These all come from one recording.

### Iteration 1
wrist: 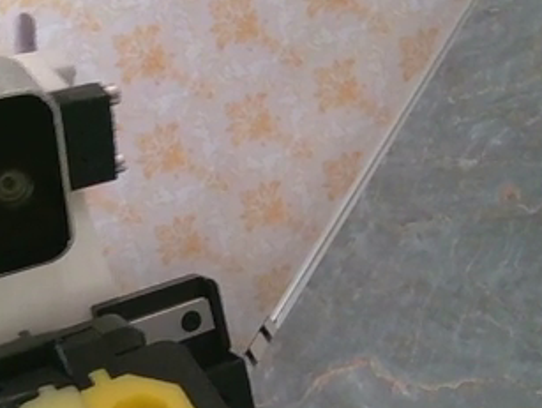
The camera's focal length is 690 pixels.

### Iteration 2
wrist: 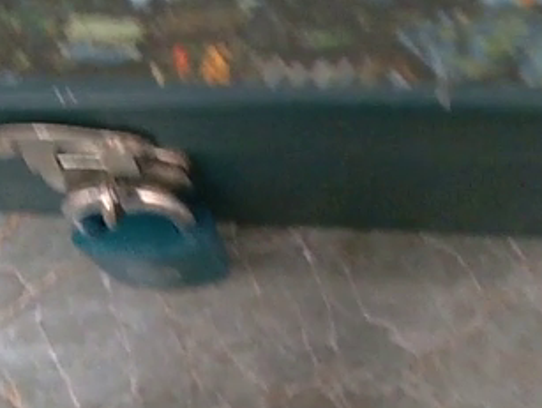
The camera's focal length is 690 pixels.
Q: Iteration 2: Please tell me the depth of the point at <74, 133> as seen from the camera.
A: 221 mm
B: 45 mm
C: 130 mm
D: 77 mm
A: D
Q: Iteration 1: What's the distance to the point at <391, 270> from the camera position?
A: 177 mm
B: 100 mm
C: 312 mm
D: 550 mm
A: D
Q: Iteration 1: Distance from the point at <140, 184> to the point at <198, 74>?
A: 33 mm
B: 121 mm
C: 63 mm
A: B
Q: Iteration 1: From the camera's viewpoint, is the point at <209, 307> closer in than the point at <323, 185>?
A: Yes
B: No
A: A
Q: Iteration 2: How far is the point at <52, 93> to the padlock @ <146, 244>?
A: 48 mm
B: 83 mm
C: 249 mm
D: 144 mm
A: A
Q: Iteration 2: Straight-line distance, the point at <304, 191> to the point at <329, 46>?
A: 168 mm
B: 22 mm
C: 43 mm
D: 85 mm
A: C
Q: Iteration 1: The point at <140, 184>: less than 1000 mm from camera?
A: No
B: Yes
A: B
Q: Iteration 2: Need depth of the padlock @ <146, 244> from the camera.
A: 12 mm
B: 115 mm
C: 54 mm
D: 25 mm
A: B
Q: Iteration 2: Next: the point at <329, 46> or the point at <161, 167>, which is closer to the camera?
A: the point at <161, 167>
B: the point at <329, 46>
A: B
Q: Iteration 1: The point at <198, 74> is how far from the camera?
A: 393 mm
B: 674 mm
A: B
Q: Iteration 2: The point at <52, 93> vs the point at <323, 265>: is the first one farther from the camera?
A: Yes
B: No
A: B
